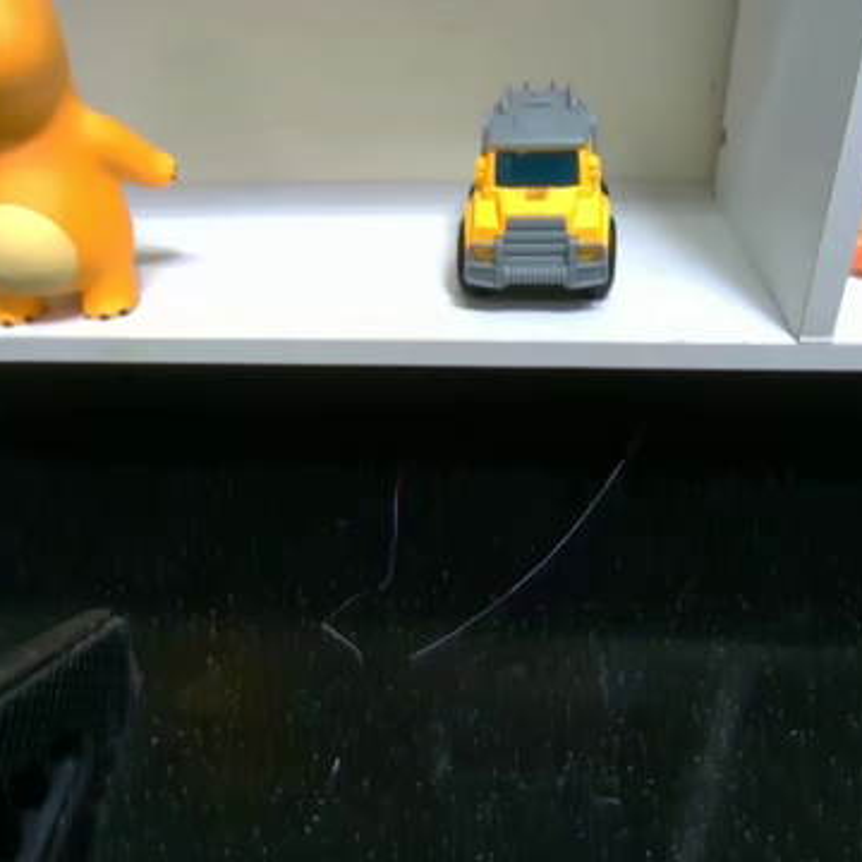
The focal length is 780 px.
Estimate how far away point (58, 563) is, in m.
0.34
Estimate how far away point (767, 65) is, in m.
0.34
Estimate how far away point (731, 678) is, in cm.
27.8
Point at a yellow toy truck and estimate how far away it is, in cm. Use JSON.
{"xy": [535, 228], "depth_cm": 29.4}
